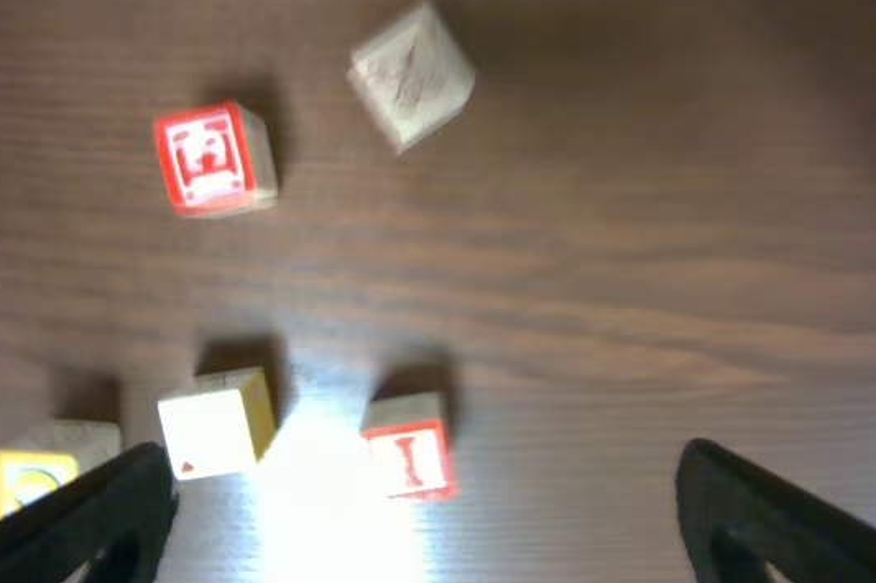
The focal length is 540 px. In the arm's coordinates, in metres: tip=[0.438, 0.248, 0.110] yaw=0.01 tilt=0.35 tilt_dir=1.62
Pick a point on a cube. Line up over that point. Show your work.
Cube: at (406, 436)
Where the gripper would land: (422, 349)
Gap right in the image ≈ -0.005 m
Gap up in the image ≈ -0.025 m
Image right, in the arm's axes = (cos(yaw), sin(yaw)) = (cos(0.01), sin(0.01)) = (1.000, 0.010)
Image up, in the arm's axes = (-sin(yaw), cos(yaw)) = (-0.010, 1.000)
Move = gap right × image right + gap up × image up = -0.005 × (1.000, 0.010) + (-0.025) × (-0.010, 1.000) = (-0.005, -0.025) m
Target = tip + move = (0.438, 0.248) + (-0.005, -0.025) = (0.433, 0.223) m
Distance to move = √((-0.005)² + (-0.025)²) = 0.025 m
Already lined up (within 0.02 m)? 0.025 ≥ 0.02, so no
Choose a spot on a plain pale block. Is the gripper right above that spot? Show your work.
Plain pale block: at (66, 445)
Where the gripper would land: (422, 349)
Gap right in the image ≈ -0.133 m
Gap up in the image ≈ -0.034 m
Image right, in the arm's axes = (cos(yaw), sin(yaw)) = (cos(0.01), sin(0.01)) = (1.000, 0.010)
Image up, in the arm's axes = (-sin(yaw), cos(yaw)) = (-0.010, 1.000)
Move = gap right × image right + gap up × image up = -0.133 × (1.000, 0.010) + (-0.034) × (-0.010, 1.000) = (-0.133, -0.035) m
Target = tip + move = (0.438, 0.248) + (-0.133, -0.035) = (0.305, 0.213) m
Distance to move = √((-0.133)² + (-0.035)²) = 0.138 m
Lined up (within 0.02 m)? 0.138 ≥ 0.02, so no
